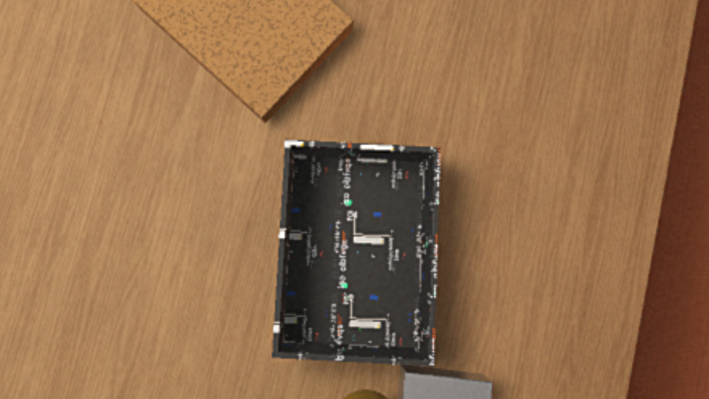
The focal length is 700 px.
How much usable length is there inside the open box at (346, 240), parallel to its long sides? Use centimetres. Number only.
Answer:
18.7
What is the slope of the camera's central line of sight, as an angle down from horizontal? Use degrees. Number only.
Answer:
86
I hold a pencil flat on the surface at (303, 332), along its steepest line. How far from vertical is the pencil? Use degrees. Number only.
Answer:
89
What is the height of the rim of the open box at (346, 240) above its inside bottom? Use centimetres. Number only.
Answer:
7.6
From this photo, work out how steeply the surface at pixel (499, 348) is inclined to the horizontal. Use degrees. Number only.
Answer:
0
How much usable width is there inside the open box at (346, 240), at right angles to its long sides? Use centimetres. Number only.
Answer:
13.5
